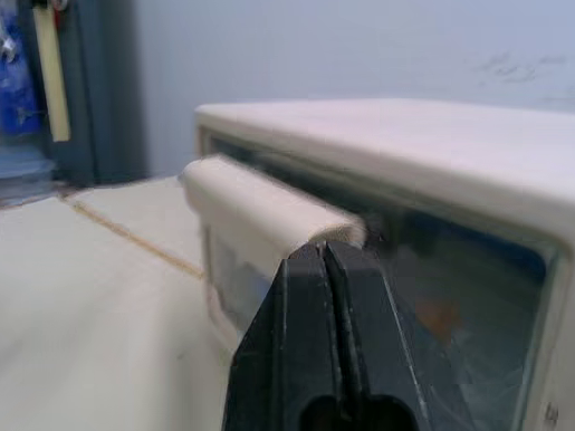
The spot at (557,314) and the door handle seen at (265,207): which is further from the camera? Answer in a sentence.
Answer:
Checking the spot at (557,314) against the door handle seen at (265,207), the farther from the camera turns out to be the door handle seen at (265,207).
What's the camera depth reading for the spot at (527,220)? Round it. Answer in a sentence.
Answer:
The range from the camera to the spot at (527,220) is 12 cm.
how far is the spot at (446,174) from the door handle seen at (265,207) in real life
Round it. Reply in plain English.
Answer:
Straight-line distance, the door handle seen at (265,207) to the spot at (446,174): 7 cm.
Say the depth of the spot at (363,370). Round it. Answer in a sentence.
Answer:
From where the picture was taken, the spot at (363,370) is about 6 cm away.
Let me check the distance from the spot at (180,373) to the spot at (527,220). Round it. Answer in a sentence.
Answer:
Measured in 3D, the distance from the spot at (180,373) to the spot at (527,220) is 28 cm.
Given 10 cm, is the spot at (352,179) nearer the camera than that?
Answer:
no
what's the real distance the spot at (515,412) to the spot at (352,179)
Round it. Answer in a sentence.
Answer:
As the crow flies, the spot at (515,412) to the spot at (352,179) is 11 cm.
